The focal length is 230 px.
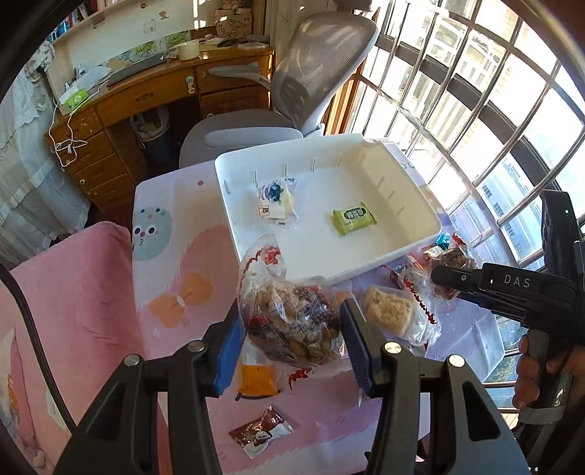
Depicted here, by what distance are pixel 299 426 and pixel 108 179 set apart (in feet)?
4.519

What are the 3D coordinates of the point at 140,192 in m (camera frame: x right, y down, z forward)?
(-0.322, -0.118, 0.393)

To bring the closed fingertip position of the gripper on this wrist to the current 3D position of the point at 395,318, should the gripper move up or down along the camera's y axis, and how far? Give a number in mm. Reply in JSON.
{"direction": "down", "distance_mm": 62}

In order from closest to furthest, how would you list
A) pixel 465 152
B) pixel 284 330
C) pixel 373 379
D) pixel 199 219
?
1. pixel 373 379
2. pixel 284 330
3. pixel 199 219
4. pixel 465 152

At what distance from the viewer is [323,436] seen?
0.782 ft

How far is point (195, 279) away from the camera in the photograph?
1.077 ft

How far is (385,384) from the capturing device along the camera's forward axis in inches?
2.49

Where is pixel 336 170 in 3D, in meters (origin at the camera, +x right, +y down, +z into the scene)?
(0.096, -0.163, 0.450)

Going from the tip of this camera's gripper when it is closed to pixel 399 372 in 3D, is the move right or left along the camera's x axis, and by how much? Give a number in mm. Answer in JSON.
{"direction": "right", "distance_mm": 37}

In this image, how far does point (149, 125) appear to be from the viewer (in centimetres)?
104.5

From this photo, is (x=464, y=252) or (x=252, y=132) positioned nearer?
(x=464, y=252)

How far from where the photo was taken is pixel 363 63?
22.93 inches

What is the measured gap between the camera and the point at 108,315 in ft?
1.370

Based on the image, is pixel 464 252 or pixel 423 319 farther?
pixel 423 319

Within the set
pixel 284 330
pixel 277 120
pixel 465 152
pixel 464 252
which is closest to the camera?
pixel 284 330

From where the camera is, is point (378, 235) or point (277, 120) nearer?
point (378, 235)

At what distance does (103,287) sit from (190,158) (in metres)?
0.516

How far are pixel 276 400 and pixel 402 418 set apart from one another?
10.96 inches

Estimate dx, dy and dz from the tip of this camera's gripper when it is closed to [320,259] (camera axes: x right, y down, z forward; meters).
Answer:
(0.046, -0.016, 0.227)

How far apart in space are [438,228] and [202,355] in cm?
37.0

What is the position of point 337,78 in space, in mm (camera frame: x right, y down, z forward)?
(111, -403, 418)

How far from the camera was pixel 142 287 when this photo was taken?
1.024 ft

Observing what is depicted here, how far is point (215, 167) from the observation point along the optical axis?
0.313 m

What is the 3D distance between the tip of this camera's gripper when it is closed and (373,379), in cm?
7.2

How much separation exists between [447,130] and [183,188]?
67.0 centimetres

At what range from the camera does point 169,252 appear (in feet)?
1.126

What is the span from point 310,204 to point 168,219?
0.265 metres
